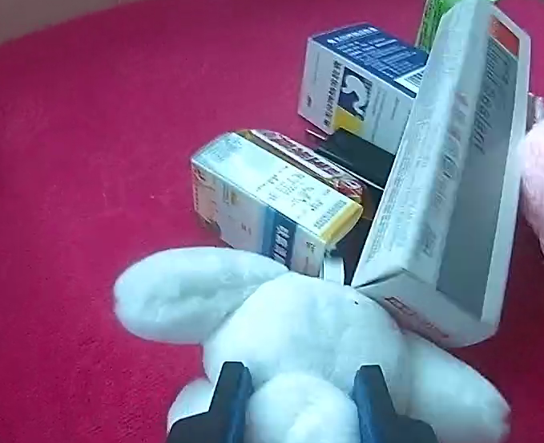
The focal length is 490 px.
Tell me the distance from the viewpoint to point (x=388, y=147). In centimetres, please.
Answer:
around 25.1 centimetres
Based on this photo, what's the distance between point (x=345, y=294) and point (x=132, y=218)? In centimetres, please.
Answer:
around 12.3 centimetres
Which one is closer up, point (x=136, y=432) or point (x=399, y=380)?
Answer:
point (x=399, y=380)
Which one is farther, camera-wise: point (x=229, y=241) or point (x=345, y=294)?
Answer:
point (x=229, y=241)
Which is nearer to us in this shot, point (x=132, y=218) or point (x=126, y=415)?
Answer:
point (x=126, y=415)
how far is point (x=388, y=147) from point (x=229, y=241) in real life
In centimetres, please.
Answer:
around 10.0 centimetres
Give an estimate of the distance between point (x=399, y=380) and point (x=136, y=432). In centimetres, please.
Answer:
around 9.1 centimetres
